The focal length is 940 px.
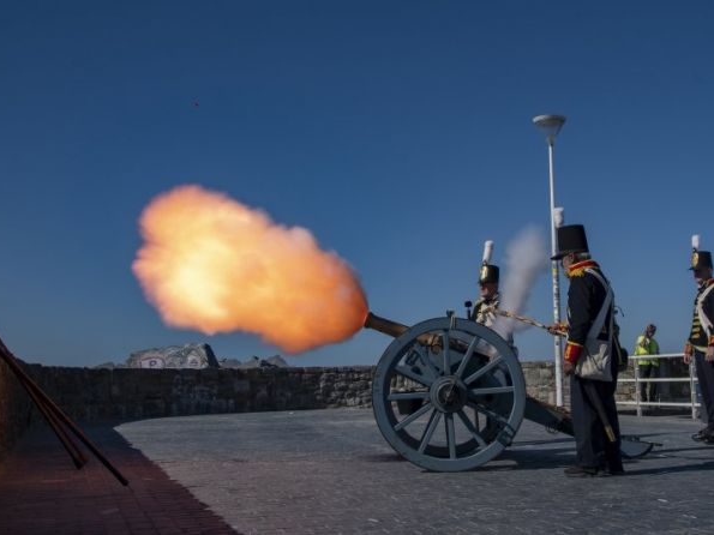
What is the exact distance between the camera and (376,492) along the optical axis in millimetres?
6563

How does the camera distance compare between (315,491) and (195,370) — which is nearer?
(315,491)

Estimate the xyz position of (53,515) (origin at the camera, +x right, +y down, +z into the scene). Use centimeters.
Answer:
(-191, 156, 587)

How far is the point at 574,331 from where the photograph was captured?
7398 mm

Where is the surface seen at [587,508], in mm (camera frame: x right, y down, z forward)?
(1411, 1474, 5736)

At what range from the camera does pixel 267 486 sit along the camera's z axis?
7019 mm

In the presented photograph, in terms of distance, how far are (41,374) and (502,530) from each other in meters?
11.7

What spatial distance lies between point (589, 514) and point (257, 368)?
1525 centimetres

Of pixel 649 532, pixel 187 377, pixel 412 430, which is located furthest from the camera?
pixel 187 377

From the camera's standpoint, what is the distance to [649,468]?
305 inches

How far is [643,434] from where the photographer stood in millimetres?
11366

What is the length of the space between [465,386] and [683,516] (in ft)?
8.65

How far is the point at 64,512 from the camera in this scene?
5.96 metres

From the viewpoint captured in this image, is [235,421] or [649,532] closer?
[649,532]

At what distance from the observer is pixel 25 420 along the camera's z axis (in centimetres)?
1391

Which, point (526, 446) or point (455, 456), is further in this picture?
point (526, 446)

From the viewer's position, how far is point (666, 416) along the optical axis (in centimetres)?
1536

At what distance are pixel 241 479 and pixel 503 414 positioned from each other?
2.27 m

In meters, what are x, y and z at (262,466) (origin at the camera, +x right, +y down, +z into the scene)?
(-0.87, 1.82, 8.55)

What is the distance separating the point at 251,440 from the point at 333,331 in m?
2.96

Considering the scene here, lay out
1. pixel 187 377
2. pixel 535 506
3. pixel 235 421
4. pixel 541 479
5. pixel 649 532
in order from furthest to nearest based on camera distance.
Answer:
pixel 187 377 > pixel 235 421 > pixel 541 479 > pixel 535 506 > pixel 649 532

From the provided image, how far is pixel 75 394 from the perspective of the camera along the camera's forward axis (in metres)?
17.5

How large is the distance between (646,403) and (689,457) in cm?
664
